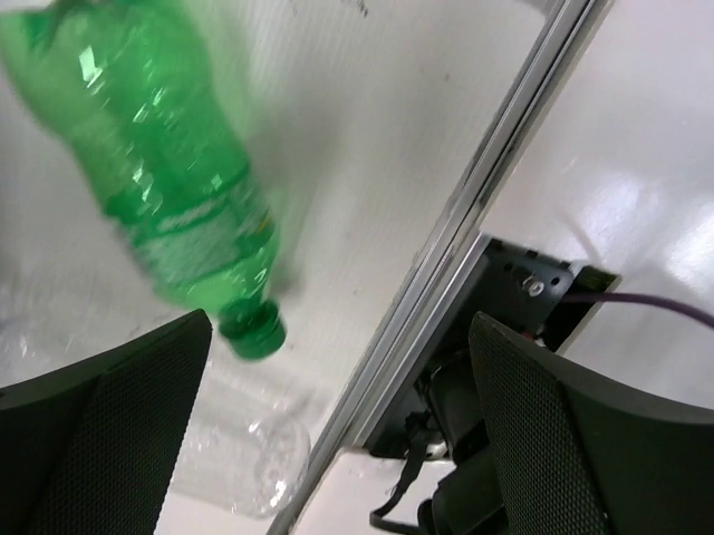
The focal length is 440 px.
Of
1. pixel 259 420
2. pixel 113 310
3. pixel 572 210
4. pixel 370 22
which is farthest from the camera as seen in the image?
pixel 259 420

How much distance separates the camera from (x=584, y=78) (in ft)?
0.713

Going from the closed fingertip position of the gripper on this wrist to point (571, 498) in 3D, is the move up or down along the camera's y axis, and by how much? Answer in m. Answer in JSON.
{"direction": "down", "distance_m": 0.025}

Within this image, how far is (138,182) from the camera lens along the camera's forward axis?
162mm

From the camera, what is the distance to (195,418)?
294mm

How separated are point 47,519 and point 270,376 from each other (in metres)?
0.213

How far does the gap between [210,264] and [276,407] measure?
15.6 centimetres

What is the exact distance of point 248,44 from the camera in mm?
182

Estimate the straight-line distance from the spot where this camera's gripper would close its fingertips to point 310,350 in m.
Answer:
0.138

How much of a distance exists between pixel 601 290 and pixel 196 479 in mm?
330

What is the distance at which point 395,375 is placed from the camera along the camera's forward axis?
316 mm

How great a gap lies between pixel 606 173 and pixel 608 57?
0.064 metres

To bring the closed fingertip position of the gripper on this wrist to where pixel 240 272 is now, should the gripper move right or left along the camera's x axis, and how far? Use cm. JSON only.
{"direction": "left", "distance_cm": 4.5}

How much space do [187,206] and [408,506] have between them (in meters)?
0.357

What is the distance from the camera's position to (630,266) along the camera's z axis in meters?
0.298

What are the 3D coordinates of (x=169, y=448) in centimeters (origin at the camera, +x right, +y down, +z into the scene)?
(-5.2, 4.8, 11.9)

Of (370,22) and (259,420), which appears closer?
(370,22)

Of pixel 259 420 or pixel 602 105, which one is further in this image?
pixel 259 420

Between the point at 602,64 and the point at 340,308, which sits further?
the point at 340,308

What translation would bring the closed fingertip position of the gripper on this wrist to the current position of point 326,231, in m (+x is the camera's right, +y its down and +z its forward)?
(-0.010, -0.040, 0.088)

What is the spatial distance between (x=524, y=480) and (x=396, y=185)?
0.530 feet

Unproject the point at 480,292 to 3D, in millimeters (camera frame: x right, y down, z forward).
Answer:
(79, 12, 281)

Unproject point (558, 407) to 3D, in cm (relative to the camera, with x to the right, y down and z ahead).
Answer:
(4.0, 2.6, 8.6)

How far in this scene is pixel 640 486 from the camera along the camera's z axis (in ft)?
0.202

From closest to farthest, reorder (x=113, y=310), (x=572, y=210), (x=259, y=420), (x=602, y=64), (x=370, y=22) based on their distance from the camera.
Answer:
(x=370, y=22) → (x=602, y=64) → (x=113, y=310) → (x=572, y=210) → (x=259, y=420)

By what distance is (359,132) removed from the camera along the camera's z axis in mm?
212

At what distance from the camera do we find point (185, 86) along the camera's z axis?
161mm
